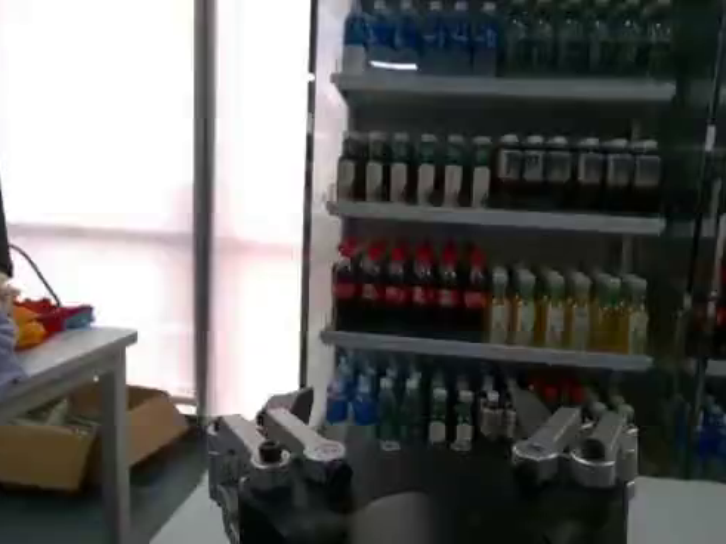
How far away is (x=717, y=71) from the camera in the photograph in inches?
40.99

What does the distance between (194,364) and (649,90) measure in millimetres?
1912

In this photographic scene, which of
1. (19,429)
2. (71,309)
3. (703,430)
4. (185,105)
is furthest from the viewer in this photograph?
(185,105)

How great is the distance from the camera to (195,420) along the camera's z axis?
7.025ft

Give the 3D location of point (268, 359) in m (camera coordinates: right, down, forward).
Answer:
(-0.398, 0.374, 2.090)

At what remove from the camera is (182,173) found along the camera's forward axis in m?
2.071

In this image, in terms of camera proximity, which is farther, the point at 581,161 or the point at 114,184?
the point at 114,184

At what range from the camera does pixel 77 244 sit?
2.194 metres

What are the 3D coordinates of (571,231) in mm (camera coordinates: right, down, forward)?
(689, -134, 1576)

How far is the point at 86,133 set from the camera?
2.117 metres

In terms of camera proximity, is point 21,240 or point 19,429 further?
point 21,240

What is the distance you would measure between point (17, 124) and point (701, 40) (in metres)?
2.509

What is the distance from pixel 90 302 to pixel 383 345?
154.3 centimetres

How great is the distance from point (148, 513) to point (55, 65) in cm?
181.9

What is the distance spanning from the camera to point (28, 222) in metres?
2.214

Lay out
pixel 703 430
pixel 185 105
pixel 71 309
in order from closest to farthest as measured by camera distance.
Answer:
1. pixel 71 309
2. pixel 703 430
3. pixel 185 105

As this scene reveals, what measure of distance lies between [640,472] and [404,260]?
0.847m

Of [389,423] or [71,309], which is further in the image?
[389,423]

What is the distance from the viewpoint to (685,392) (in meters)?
1.124

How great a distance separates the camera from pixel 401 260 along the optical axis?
4.428ft

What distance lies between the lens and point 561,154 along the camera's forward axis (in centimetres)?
126.4

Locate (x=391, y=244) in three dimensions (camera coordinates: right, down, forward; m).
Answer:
(0.088, -0.083, 1.492)

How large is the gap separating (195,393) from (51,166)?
1163 mm
